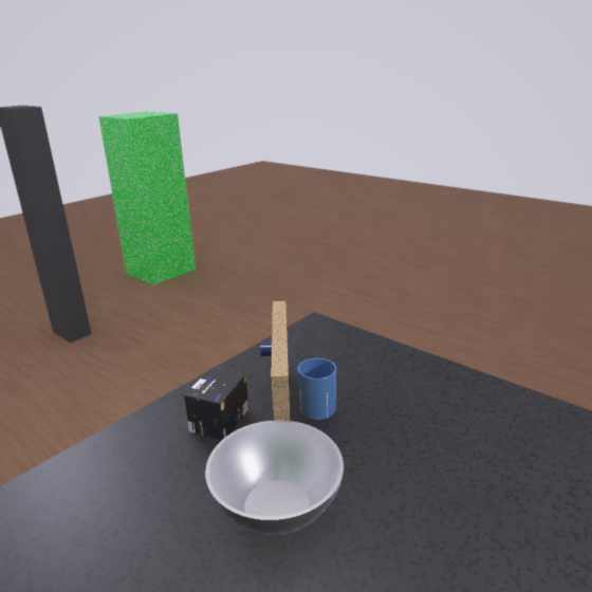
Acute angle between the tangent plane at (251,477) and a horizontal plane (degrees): 50
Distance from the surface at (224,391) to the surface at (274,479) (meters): 0.143
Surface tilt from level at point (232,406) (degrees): 90
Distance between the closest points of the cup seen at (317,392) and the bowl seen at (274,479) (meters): 0.093
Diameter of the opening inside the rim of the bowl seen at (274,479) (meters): 0.149
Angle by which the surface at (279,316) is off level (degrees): 1
